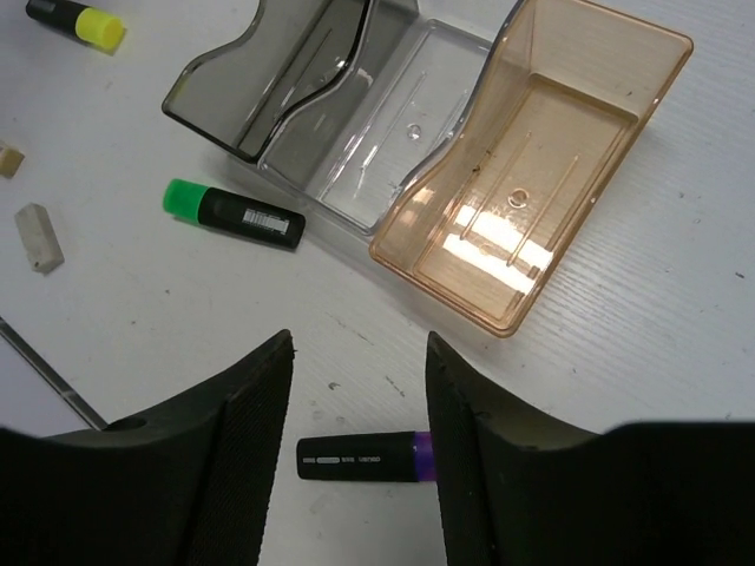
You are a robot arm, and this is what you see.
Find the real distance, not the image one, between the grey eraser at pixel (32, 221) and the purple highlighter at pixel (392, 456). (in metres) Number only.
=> 0.333
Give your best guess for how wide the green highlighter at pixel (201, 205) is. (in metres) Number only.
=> 0.025
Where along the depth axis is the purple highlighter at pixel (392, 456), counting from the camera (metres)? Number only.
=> 0.257
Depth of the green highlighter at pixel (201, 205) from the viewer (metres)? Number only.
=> 0.315
